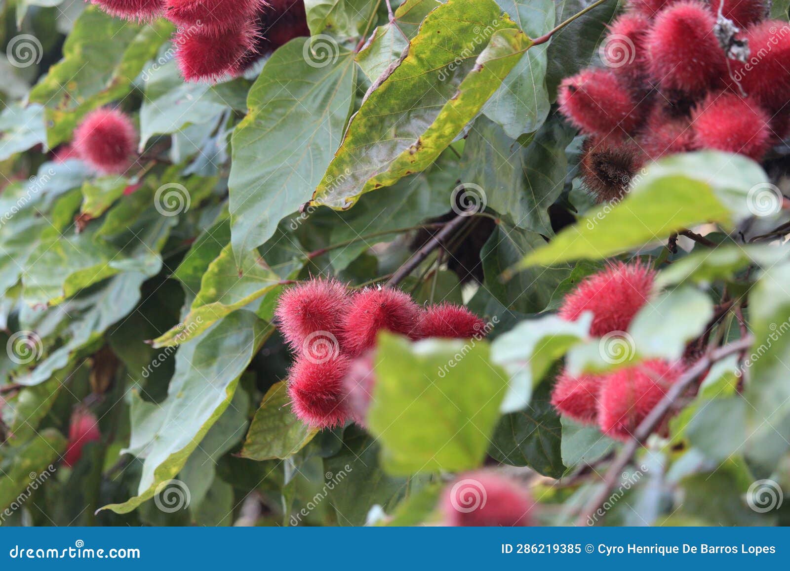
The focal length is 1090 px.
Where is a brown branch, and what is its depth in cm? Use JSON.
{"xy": [655, 422], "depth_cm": 41.8}
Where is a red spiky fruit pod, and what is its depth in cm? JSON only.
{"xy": [611, 297], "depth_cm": 48.4}
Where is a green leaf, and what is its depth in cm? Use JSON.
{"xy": [662, 206], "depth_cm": 38.3}
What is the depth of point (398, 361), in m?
0.373
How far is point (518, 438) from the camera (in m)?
0.693
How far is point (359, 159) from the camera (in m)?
0.631
